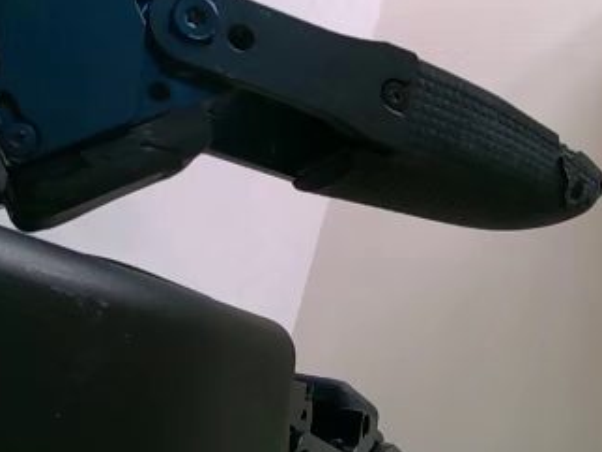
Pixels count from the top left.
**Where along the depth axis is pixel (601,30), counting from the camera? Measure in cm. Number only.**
70.6

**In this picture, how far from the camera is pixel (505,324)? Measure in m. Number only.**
0.658

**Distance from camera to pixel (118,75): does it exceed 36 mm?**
Yes

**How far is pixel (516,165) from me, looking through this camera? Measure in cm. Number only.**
10.0

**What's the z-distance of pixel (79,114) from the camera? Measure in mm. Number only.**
78

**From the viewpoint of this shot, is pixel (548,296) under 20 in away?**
No

